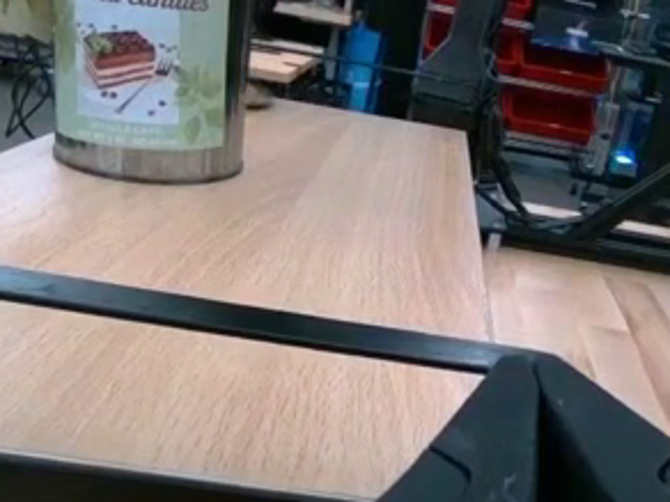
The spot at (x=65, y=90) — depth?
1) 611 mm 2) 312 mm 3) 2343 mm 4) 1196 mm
2
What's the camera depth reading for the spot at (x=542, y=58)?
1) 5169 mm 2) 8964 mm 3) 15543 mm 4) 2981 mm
1
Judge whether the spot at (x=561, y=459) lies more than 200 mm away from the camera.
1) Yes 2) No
2
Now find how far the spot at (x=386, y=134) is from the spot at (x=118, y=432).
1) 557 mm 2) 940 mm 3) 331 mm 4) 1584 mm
3
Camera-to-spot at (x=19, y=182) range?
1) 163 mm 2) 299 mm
2
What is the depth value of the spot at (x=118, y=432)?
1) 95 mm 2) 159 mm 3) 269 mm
2
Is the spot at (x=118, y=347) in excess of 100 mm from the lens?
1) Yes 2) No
1
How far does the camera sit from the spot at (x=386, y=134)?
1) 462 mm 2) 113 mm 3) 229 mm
1
